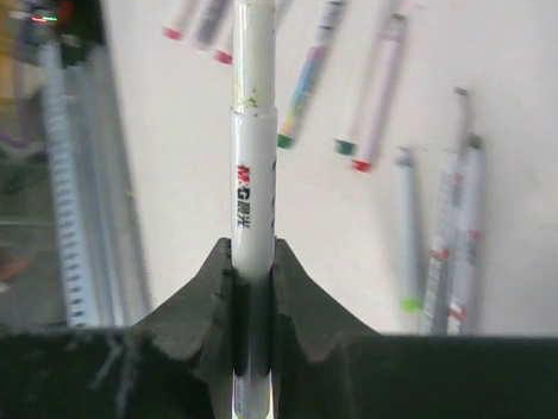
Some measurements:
Now determine: pixel x=181, y=183 or pixel x=314, y=47, which is farther from the camera?
Pixel x=181, y=183
What's the z-distance of pixel x=370, y=301 from the camera? [cm]
25.1 centimeters
Determine the distance from pixel x=499, y=243 to pixel x=409, y=64. [cm]
10.2 centimeters
From this vantage point, how far off is pixel x=409, y=64? [cm]
24.6 centimeters
How far back from the lens is pixel x=505, y=299? [cm]
21.4 centimeters
Tell me the distance from the camera to pixel x=499, y=243. [cm]
21.6 centimeters
please estimate depth for pixel x=265, y=377
[cm]
12.2 centimeters
If you stretched a string from pixel x=265, y=377 straight to pixel x=181, y=183, how long would it be? [cm]
24.2 centimeters
